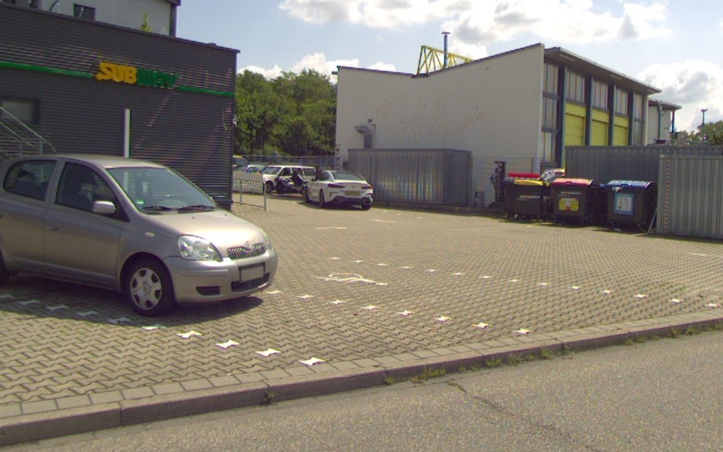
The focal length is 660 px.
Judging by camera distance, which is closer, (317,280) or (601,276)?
(317,280)

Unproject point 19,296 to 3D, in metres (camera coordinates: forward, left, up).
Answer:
(6.98, 3.54, -0.69)

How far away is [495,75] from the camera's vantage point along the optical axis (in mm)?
27350

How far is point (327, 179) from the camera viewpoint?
81.5ft

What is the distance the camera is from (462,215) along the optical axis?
69.1 ft

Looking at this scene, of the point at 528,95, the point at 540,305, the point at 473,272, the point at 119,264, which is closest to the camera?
the point at 119,264

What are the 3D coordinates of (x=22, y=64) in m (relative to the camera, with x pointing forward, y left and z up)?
(15.75, 8.08, 3.71)

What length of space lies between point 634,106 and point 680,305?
32.3 m

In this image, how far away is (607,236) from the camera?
1605 centimetres

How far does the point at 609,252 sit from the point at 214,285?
8.95 meters

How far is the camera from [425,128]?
29668 mm

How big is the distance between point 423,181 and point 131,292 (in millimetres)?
21449

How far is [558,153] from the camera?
28.5 meters

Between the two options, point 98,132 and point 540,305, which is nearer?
point 540,305

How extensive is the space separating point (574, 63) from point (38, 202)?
26.5m

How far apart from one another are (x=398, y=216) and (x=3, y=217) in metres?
13.3

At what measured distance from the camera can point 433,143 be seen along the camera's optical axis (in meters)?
29.3

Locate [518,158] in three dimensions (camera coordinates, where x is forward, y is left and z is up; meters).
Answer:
(26.94, -6.40, 2.66)

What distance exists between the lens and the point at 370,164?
94.9ft

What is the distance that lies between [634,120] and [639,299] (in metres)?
32.3

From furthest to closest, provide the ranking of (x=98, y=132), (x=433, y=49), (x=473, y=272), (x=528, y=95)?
1. (x=433, y=49)
2. (x=528, y=95)
3. (x=98, y=132)
4. (x=473, y=272)

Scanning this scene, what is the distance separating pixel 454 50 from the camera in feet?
104
